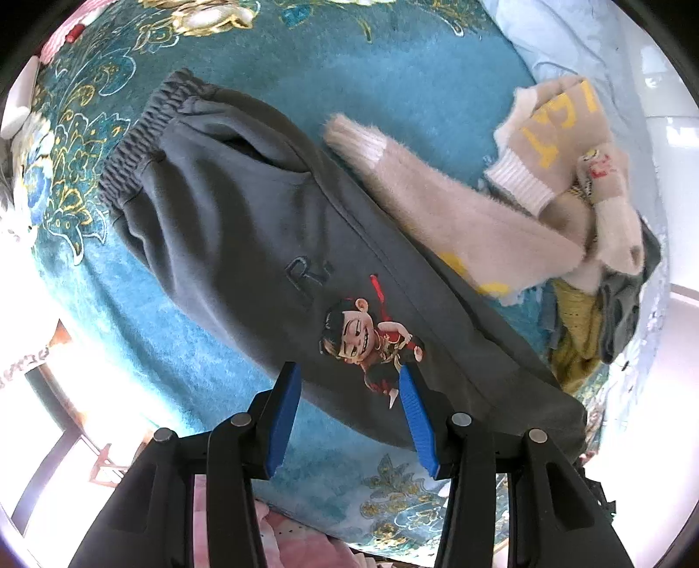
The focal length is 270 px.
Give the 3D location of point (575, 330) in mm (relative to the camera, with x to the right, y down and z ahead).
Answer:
(345, 49, 302)

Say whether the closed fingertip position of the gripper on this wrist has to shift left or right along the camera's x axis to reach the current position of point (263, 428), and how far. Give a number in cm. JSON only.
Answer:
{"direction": "left", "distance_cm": 2.6}

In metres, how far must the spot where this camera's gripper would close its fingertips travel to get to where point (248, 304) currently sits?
0.092

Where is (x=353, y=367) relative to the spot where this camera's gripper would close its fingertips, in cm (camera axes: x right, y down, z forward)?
(0.3, 2.3, 9.3)

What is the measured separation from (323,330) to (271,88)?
9.71 inches

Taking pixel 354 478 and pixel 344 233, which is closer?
pixel 344 233

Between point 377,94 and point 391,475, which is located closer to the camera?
point 377,94

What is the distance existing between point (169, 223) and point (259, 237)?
0.219ft

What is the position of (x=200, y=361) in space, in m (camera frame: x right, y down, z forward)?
(-0.152, 0.064, 0.237)

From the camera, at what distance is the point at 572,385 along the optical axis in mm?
352

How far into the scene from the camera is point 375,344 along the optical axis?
9.09 inches

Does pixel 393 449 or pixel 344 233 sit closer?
pixel 344 233

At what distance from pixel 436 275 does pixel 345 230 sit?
0.325 ft

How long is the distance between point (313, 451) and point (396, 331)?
17.6cm

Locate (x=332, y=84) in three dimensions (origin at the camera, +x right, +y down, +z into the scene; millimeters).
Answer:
(-18, -224, 216)

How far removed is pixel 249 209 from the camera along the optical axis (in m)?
0.171

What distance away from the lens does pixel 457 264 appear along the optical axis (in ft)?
0.854

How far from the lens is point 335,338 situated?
0.707 feet

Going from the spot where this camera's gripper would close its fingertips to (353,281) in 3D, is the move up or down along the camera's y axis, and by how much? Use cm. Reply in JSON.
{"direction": "up", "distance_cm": 4.9}

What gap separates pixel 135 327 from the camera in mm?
211

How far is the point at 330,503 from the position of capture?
0.300 m

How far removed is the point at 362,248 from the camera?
217mm

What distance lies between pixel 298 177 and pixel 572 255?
30.2 centimetres

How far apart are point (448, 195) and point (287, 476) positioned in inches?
14.50

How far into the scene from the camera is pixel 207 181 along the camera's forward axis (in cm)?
15.1
